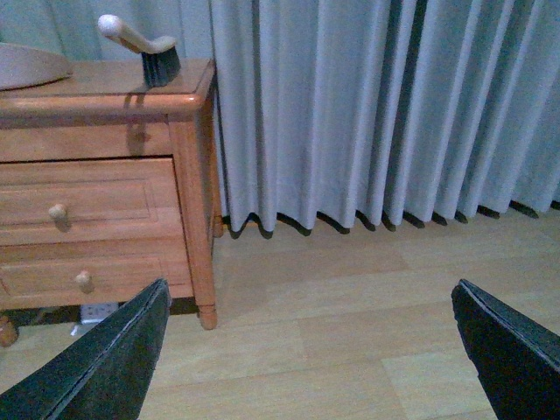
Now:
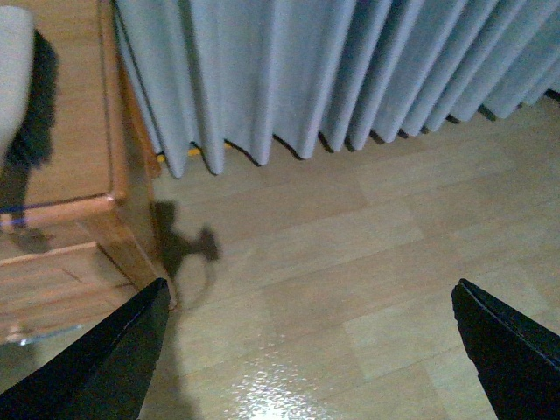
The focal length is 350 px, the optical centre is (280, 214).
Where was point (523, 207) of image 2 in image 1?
out of view
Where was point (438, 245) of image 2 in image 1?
out of view
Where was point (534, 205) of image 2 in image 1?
out of view
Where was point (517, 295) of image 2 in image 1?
out of view
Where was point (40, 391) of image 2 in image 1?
on the gripper
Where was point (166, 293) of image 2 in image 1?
on the gripper
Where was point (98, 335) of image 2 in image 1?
on the gripper
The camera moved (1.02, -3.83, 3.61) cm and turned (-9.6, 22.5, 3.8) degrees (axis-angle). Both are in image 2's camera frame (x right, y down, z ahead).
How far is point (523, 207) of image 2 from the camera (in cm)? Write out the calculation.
In image 1: out of view, so can't triangulate
Depth by eye ≈ 94.7 cm
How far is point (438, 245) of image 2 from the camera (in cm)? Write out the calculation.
In image 1: out of view, so can't triangulate
Depth by eye ≈ 85.4 cm
